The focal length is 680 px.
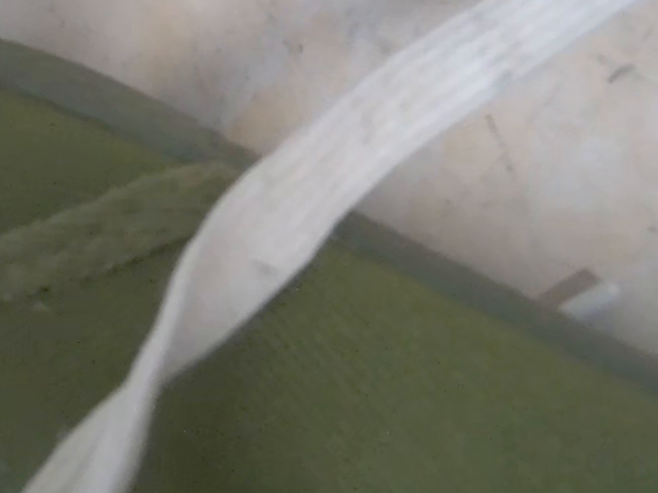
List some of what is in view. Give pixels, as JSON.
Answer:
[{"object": "pale lace", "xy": [522, 3]}]

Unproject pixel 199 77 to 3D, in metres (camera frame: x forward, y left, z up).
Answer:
(0.100, 0.020, 0.024)

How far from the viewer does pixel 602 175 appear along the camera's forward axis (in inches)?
3.69

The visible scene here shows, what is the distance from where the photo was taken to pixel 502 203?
9.7 centimetres

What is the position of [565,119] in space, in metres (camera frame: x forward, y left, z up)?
(0.093, -0.027, 0.015)

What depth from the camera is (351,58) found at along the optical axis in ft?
0.31

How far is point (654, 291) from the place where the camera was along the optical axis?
9.6 cm

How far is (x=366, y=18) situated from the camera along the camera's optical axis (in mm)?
94

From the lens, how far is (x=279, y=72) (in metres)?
0.10

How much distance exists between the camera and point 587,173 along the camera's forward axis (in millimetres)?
94

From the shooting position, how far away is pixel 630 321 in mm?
97
